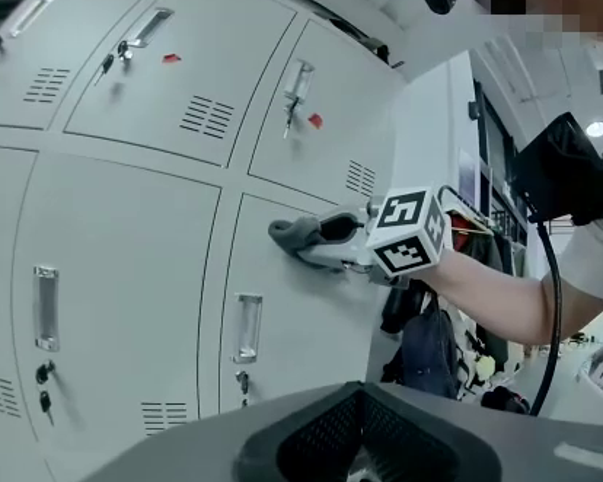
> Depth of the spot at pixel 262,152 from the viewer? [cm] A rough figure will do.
36 cm
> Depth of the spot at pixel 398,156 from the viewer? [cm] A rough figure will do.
112 cm
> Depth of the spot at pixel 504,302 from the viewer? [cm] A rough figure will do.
22 cm
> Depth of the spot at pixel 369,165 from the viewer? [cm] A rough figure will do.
45 cm
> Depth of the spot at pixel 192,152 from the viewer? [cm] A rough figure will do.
32 cm
